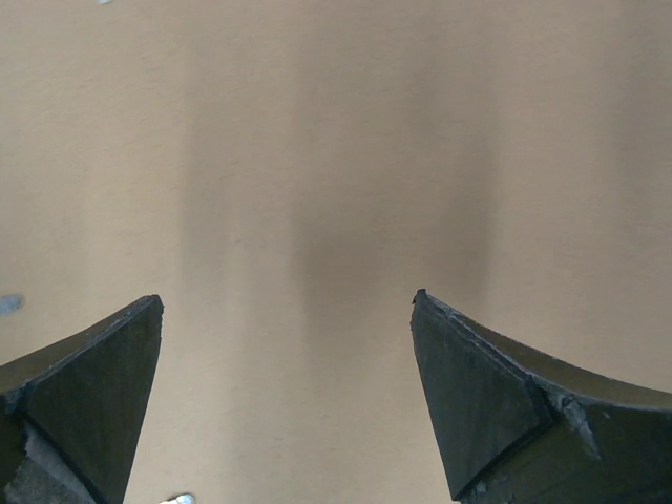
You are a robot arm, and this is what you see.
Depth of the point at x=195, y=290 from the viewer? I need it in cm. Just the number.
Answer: 22.2
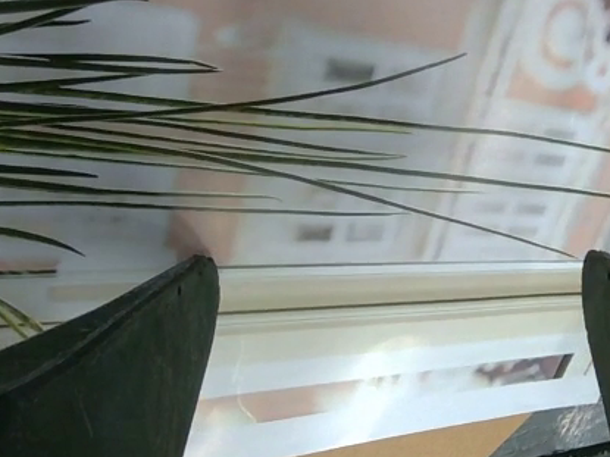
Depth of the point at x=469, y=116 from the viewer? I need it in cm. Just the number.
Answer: 16.0
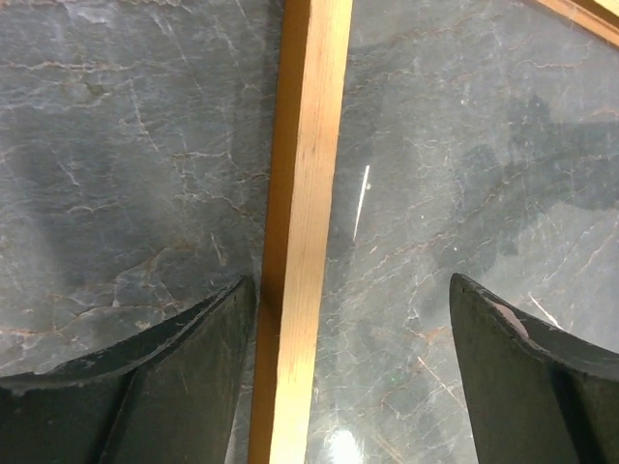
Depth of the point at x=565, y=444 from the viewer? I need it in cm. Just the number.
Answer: 6.3
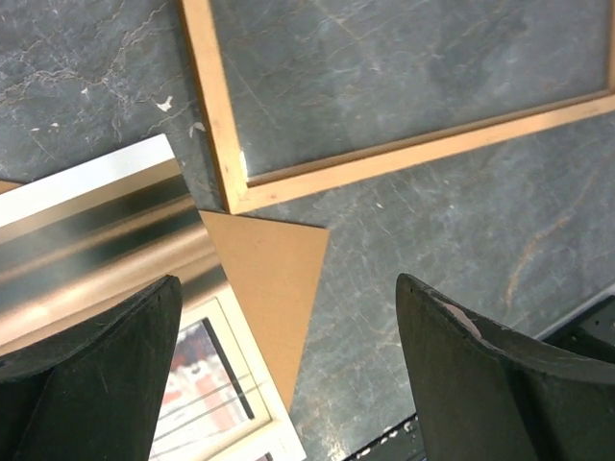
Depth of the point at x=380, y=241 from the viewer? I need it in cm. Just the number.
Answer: 35.7
